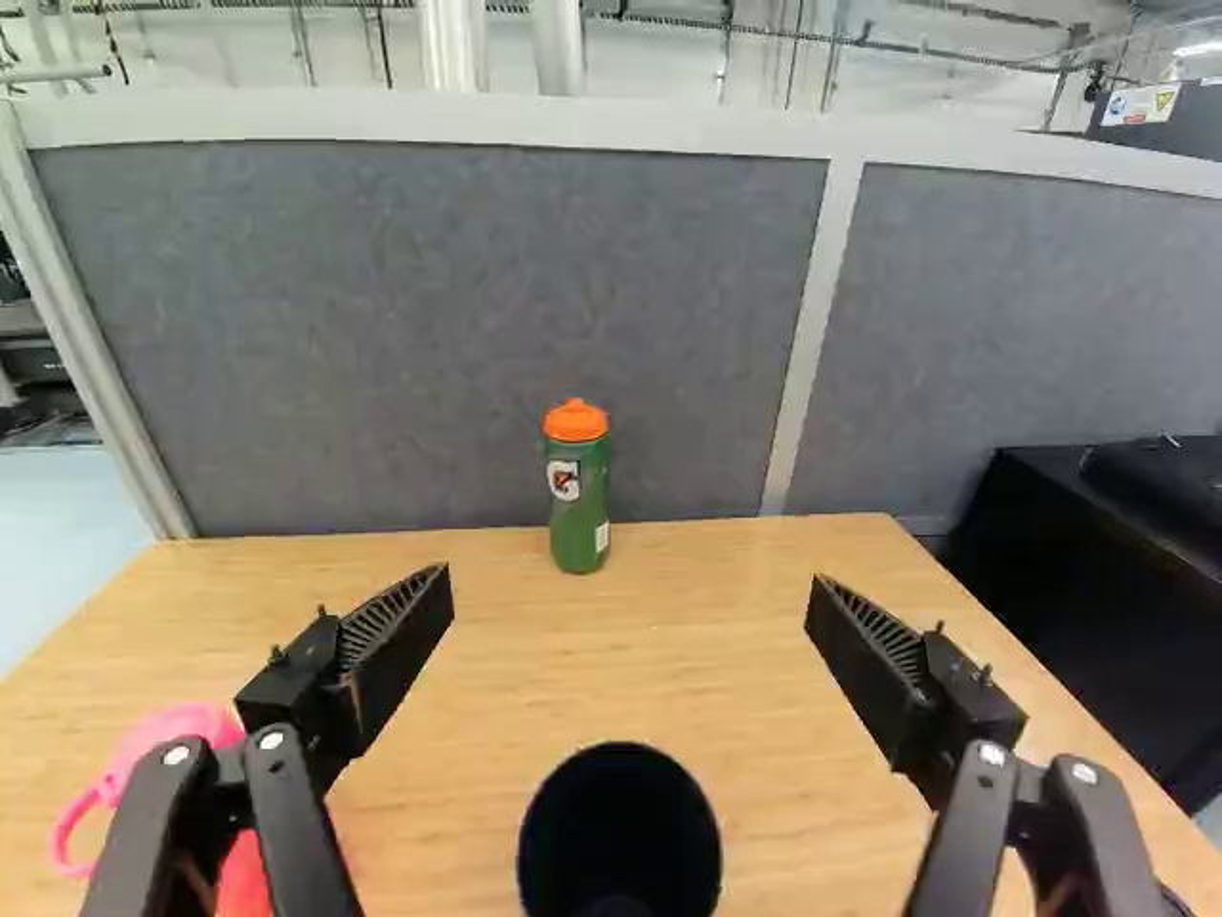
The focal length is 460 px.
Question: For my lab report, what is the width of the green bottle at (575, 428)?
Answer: 0.064 m wide.

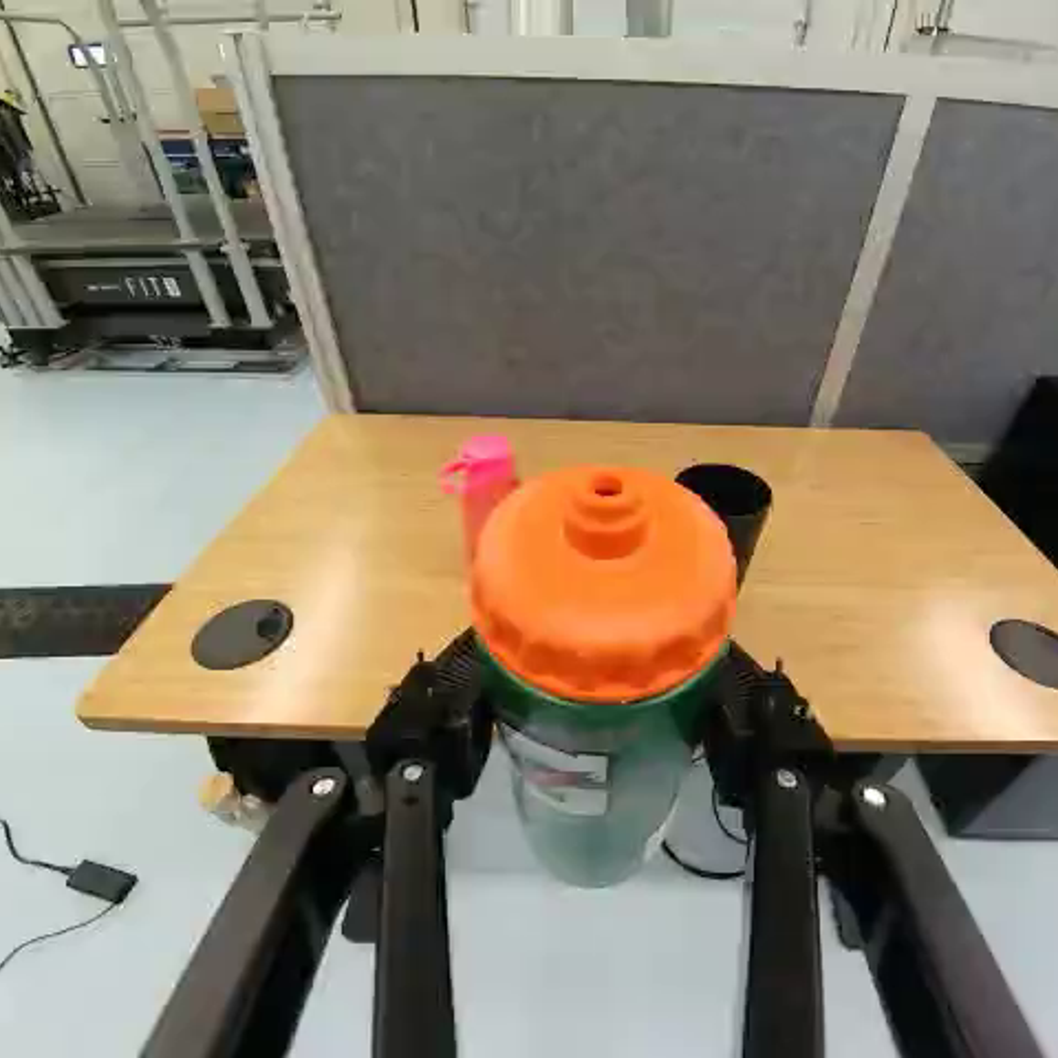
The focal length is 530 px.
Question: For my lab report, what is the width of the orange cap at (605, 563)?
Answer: 0.063 m wide.

